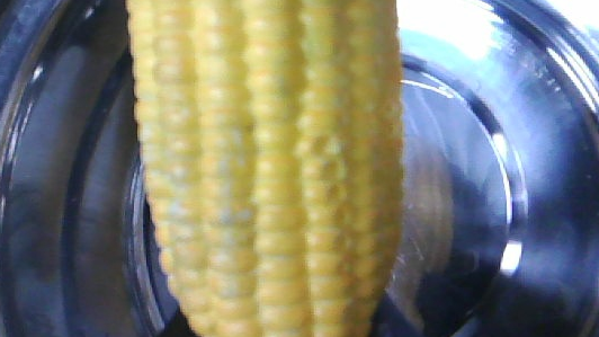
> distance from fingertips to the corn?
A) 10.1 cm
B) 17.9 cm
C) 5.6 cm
C)
